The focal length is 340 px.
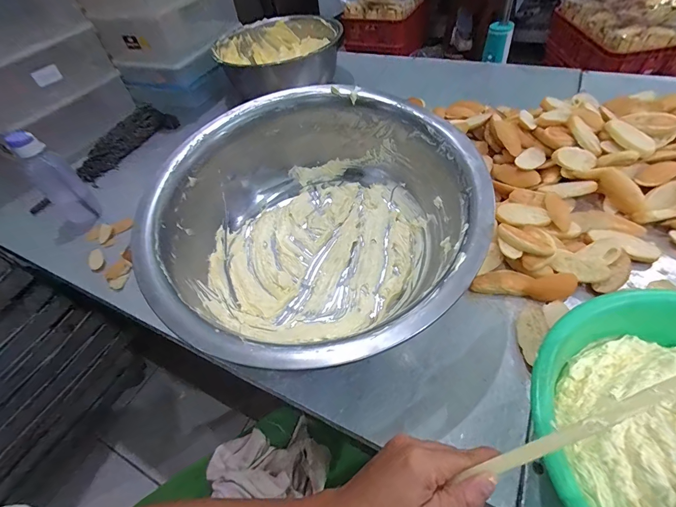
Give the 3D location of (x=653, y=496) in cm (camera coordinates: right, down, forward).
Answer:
(25.1, 19.3, 27.1)

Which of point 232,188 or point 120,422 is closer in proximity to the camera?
point 232,188

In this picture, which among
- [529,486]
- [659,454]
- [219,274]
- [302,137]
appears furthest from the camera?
[302,137]

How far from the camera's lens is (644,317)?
14.95 inches

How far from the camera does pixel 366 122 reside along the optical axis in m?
0.59

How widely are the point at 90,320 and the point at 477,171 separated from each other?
1.02 meters

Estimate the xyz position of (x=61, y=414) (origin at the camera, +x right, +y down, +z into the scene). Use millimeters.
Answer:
(-756, 441, 932)

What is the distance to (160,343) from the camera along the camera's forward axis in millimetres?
1066

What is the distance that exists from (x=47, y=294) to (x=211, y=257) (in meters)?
0.54

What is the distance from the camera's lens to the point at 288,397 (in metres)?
0.47

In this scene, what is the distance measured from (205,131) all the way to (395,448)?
545mm

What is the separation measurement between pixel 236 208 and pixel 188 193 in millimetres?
90

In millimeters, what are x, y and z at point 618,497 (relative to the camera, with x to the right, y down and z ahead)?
(231, 201, 280)

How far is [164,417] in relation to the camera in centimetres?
107.7

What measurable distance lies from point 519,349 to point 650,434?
177 mm

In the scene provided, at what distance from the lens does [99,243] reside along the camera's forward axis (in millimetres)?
728

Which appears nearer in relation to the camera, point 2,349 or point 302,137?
point 302,137

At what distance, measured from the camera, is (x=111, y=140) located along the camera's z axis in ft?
3.08

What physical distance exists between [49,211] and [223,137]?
0.55m

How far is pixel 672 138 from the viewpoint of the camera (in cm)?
60.2

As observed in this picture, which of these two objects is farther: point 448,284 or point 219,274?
point 219,274

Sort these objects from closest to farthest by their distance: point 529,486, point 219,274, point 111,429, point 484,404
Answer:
point 529,486
point 484,404
point 219,274
point 111,429

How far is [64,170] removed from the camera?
0.73 meters
